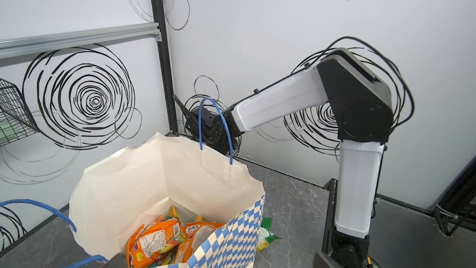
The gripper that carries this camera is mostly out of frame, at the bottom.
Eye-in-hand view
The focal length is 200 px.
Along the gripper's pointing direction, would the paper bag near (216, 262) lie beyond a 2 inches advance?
yes
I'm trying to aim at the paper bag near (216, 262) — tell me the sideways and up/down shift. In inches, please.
0 inches to the left, 6 inches down
